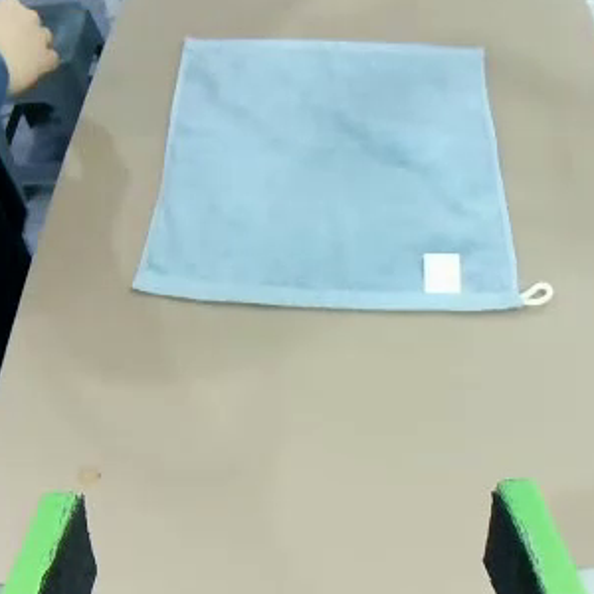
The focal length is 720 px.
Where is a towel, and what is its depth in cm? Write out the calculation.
Position in the image: (333, 175)
Edges: (165, 169), (501, 181)
Size in the image = √((501 − 165)² + (181 − 169)²) = 336 px
True size ≈ 33.1 cm
Depth = focal length × true size ÷ size in the image = 720 × 33.1 ÷ 336 = 70.9 cm
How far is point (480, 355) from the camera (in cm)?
58.2
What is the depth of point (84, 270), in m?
0.647
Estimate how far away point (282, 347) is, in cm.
59.6
